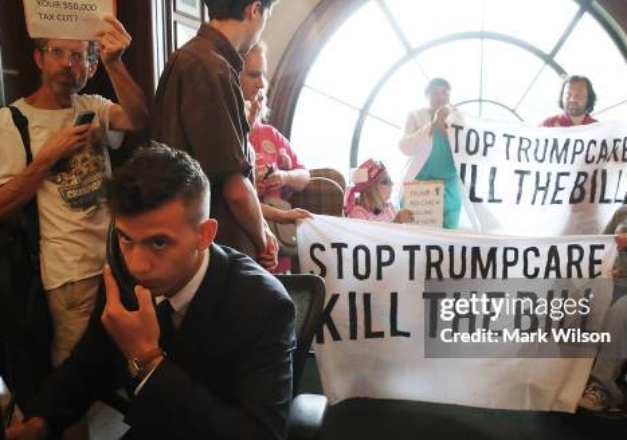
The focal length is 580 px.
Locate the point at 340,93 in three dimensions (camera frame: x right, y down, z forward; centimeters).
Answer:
(20, -94, 429)

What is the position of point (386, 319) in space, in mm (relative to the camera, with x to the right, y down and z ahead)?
(295, 405, 2334)

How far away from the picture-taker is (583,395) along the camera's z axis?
7.59 feet

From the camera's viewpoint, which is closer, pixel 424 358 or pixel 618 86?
pixel 424 358

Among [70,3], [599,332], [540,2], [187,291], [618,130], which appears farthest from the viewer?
[540,2]

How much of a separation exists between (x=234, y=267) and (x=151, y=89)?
159 cm

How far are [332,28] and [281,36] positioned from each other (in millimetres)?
349

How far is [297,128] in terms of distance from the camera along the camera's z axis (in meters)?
4.25

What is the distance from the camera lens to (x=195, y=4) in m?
2.94

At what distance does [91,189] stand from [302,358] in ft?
2.62

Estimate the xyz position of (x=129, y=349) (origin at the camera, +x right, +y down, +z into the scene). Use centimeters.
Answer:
(-28, 20, 90)

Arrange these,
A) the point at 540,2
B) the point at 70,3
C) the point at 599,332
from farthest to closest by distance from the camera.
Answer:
1. the point at 540,2
2. the point at 599,332
3. the point at 70,3

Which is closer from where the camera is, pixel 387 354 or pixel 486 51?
pixel 387 354

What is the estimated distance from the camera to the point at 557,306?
2.29 m

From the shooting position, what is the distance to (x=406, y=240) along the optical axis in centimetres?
229

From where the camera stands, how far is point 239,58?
1.52m

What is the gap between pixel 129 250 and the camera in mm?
990

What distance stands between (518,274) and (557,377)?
1.45 ft

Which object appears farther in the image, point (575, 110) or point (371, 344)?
point (575, 110)

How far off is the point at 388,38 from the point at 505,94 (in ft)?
3.22

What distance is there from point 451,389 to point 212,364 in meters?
1.59

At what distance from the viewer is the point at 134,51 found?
2423mm

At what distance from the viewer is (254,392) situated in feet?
3.09
